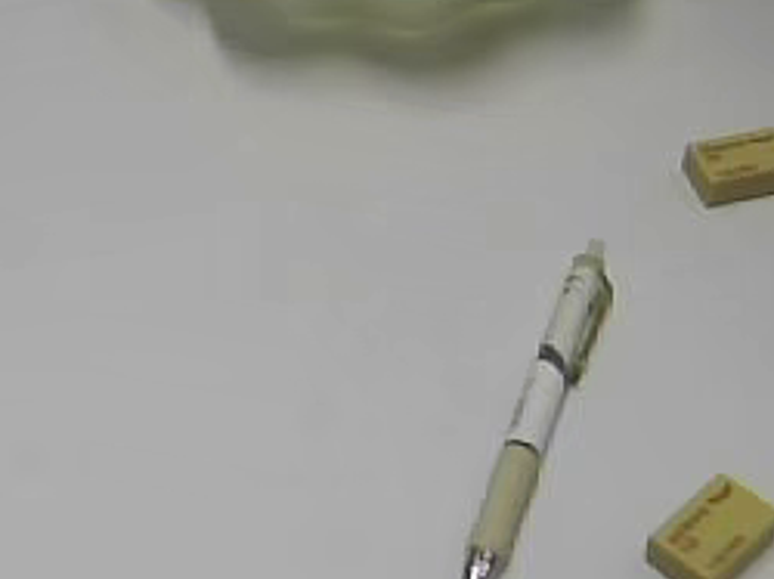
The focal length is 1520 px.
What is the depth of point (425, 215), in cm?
50.0
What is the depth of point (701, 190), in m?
0.497
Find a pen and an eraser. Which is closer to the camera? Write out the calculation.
Pen: at (580, 311), depth: about 45.7 cm
Eraser: at (716, 534), depth: about 39.4 cm
Comparison: 39.4 < 45.7
Answer: eraser
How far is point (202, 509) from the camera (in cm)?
42.1
